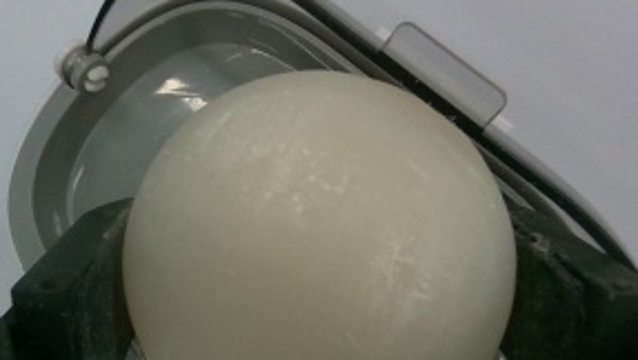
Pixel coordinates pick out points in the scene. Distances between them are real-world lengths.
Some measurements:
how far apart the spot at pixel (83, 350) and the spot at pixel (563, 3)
Best guess: 165 mm.
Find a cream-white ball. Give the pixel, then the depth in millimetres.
(316, 265), 71 mm
